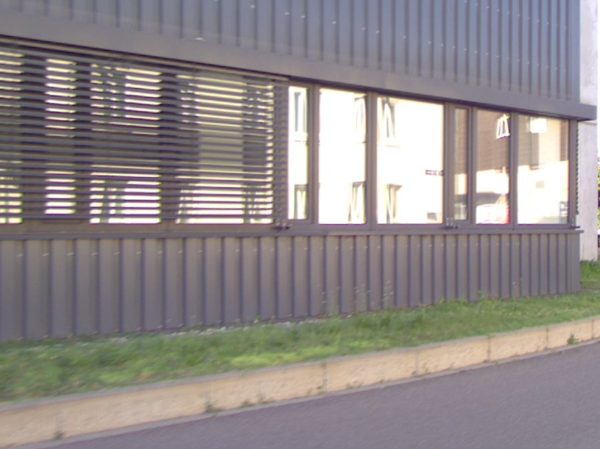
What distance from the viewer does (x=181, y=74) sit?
7041 millimetres

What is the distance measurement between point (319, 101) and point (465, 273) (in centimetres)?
294

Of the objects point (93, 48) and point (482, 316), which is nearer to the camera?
point (93, 48)

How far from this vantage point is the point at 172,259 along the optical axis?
7163mm

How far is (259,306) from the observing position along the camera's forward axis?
7.67m

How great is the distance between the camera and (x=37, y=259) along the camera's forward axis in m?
6.56

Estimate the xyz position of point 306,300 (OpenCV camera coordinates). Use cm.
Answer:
(9, 80, 800)

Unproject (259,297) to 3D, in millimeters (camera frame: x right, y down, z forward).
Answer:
(-409, 733, 7678)

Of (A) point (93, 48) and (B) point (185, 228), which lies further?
(B) point (185, 228)

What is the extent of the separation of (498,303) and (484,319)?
5.02 ft

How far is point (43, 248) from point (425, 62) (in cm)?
494

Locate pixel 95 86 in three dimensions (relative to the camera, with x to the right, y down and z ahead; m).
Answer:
(-1.87, -1.23, 6.92)

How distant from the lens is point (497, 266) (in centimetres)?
962

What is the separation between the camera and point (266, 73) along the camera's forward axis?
7595 millimetres

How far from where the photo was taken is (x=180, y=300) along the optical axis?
728cm

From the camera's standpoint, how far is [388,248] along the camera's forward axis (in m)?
8.64

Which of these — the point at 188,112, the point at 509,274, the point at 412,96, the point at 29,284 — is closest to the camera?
the point at 29,284

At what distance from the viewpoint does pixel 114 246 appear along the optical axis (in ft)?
22.7

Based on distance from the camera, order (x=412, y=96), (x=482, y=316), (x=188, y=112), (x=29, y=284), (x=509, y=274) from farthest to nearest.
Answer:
1. (x=509, y=274)
2. (x=412, y=96)
3. (x=482, y=316)
4. (x=188, y=112)
5. (x=29, y=284)

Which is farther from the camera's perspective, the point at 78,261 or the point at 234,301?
the point at 234,301

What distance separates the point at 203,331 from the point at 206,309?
24 centimetres

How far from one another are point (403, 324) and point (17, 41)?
4252 millimetres

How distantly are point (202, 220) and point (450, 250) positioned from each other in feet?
11.2
